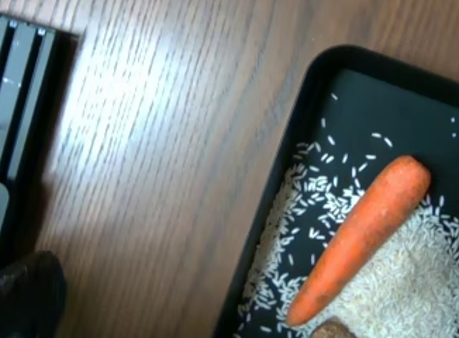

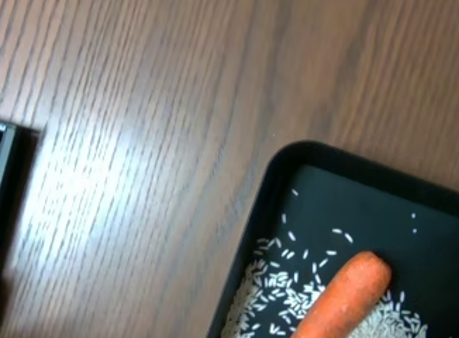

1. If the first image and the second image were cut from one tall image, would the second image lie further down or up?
Up.
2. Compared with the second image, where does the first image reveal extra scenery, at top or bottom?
Bottom.
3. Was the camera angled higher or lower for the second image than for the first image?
Higher.
